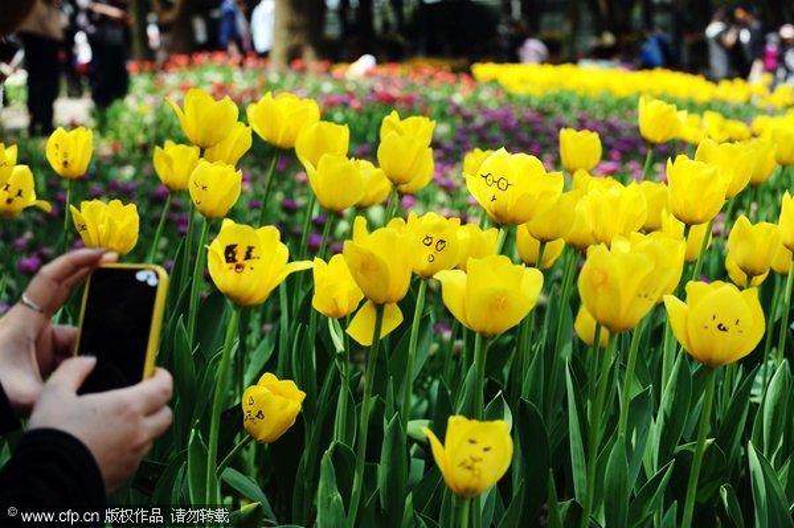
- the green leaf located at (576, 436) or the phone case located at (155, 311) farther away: green leaf
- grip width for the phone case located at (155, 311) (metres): 0.07
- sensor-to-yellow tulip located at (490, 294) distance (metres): 1.44
